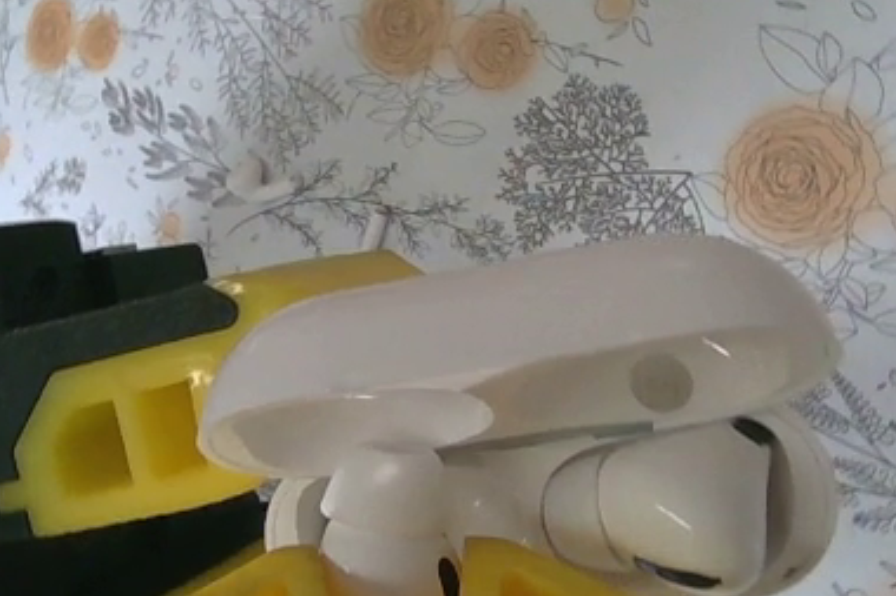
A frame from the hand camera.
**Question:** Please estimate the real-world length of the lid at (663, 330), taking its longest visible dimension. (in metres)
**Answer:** 0.056 m.

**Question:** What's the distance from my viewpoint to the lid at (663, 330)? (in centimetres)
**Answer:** 7.7 cm.

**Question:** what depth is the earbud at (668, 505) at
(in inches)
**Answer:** 3.4 in.

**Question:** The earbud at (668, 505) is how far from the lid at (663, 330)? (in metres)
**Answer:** 0.020 m.

